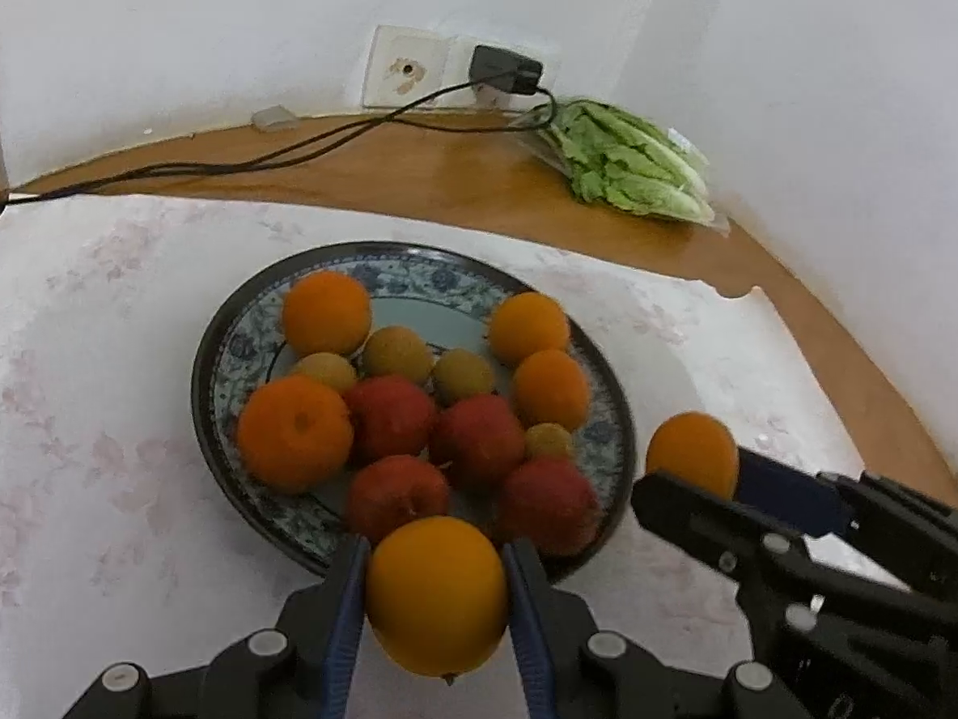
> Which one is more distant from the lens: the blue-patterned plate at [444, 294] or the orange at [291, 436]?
Ranking the blue-patterned plate at [444, 294] and the orange at [291, 436] by depth, the farther comes out as the blue-patterned plate.
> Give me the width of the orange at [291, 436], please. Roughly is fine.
The orange at [291, 436] has a width of 35 mm.
